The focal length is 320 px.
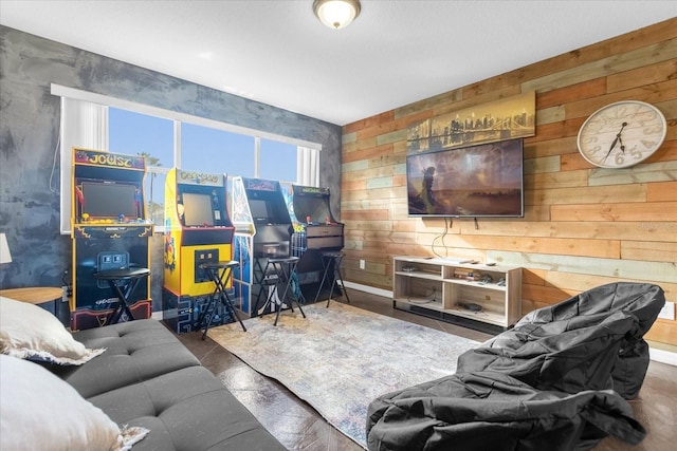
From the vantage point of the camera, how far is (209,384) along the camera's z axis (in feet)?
4.28

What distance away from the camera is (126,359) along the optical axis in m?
1.46

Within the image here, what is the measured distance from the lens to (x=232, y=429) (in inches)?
40.3

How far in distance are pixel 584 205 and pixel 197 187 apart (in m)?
3.89

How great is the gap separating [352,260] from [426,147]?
2138 mm

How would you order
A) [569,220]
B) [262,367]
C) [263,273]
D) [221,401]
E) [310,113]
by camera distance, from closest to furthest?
1. [221,401]
2. [262,367]
3. [569,220]
4. [263,273]
5. [310,113]

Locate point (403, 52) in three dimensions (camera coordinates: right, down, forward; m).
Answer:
(0.64, -1.70, 3.14)

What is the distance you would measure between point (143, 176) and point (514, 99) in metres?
3.89

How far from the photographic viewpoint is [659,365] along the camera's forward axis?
2564mm

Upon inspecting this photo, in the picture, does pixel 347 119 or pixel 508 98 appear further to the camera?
pixel 347 119

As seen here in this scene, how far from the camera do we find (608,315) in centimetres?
156

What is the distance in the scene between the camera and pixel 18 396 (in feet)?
2.14

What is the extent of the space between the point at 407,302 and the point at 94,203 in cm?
345

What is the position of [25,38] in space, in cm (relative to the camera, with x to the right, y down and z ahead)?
(-279, -167, 287)

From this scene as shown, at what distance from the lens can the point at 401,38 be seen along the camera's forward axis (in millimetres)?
2908

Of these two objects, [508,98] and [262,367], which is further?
[508,98]

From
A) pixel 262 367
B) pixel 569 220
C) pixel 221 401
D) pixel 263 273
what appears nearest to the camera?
pixel 221 401

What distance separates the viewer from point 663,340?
263 cm

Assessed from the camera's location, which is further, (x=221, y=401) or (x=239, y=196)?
(x=239, y=196)

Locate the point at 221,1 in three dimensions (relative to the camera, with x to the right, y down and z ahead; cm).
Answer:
(-88, -169, 242)

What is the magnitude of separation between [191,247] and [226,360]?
122 cm

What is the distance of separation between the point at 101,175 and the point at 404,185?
351 cm

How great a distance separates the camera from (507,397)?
0.86m
